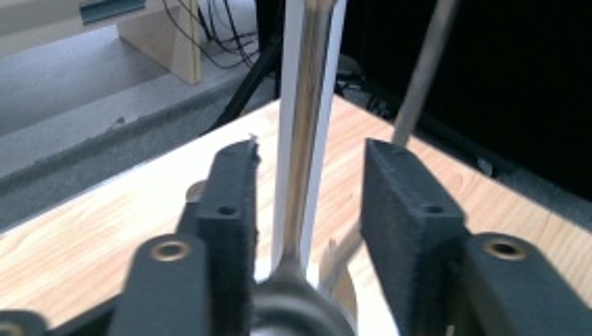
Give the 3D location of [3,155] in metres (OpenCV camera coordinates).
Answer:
(-0.897, -0.038, 1.321)

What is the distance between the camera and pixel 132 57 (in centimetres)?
180.7

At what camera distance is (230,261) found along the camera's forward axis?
7.8cm

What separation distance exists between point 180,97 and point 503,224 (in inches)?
52.89

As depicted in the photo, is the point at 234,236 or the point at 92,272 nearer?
the point at 234,236

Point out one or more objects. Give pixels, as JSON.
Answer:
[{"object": "ladle", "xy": [297, 216]}]

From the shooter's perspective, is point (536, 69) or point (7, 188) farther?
point (7, 188)

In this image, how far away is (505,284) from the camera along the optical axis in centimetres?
6.3

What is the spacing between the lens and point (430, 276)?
0.079 m

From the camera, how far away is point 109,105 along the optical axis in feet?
5.066

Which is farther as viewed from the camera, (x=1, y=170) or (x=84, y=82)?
(x=84, y=82)

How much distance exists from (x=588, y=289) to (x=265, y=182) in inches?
12.21

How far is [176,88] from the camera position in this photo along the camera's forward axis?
1.656 metres

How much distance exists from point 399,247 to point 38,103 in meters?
1.730

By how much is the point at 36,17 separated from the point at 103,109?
0.410m

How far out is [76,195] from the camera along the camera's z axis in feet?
4.104

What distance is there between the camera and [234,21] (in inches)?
73.23

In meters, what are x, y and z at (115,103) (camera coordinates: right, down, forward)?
(-0.642, -0.230, 1.561)
